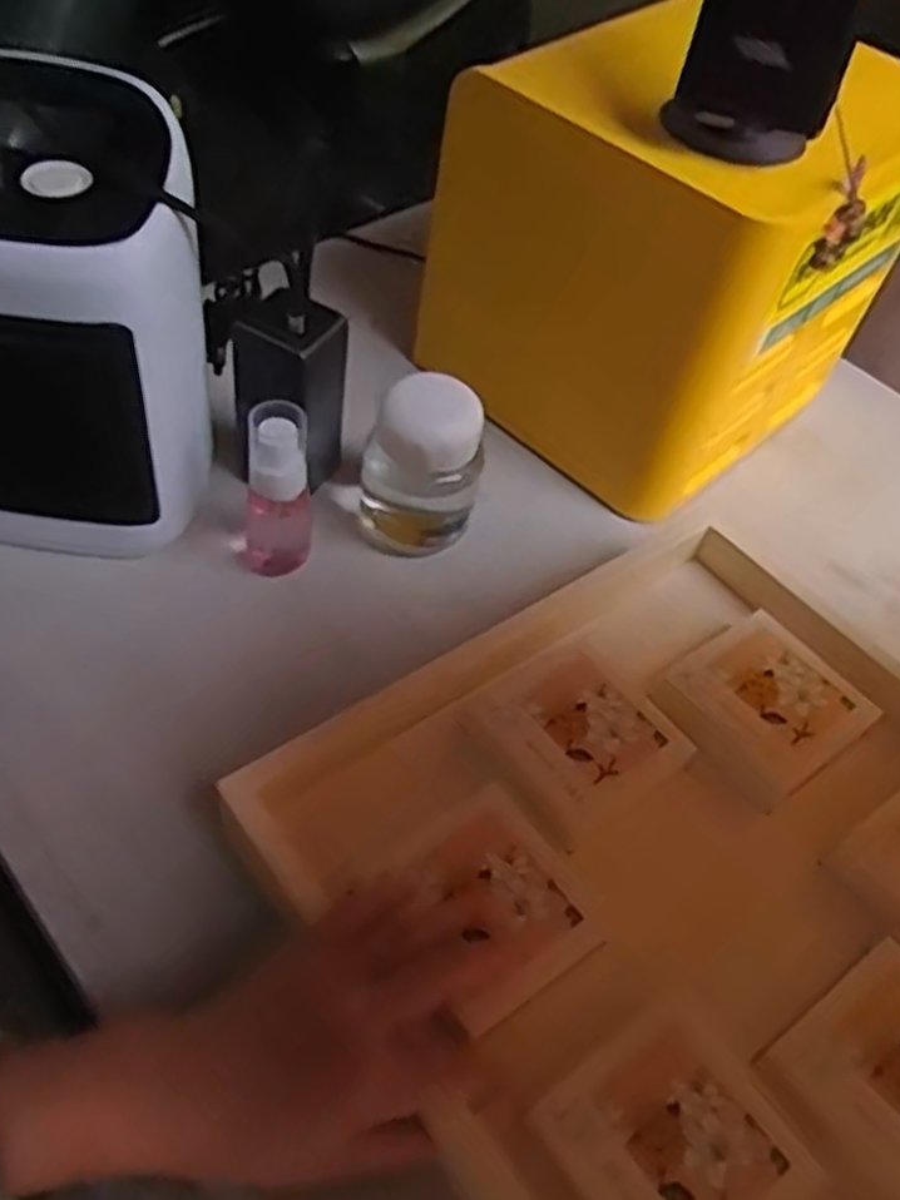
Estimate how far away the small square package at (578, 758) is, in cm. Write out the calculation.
Opposite edges: (512, 670), (627, 810)
Physical span ≈ 9.3 cm
Span in the image = √((627 - 512)² + (810 - 670)²) = 181 px
Focal length ≈ 960 px
Depth = focal length × physical span / span in the image = 960 × 9.3 / 181 = 49.3 cm
